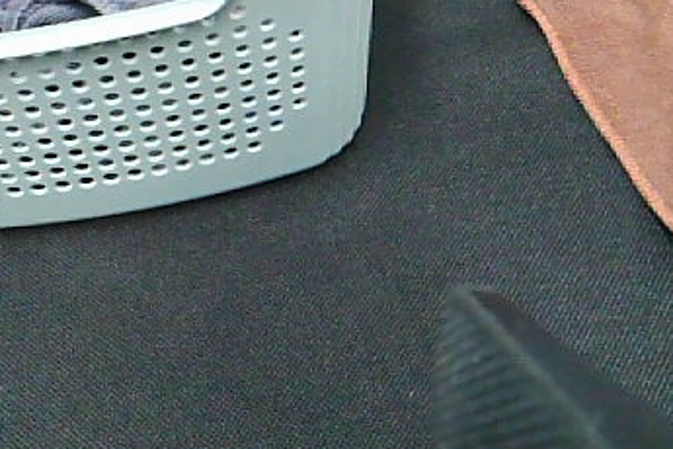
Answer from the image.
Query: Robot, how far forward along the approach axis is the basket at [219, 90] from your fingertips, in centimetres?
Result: 25.4 cm more.
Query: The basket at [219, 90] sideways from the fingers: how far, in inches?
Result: Something like 0.5 in to the right.
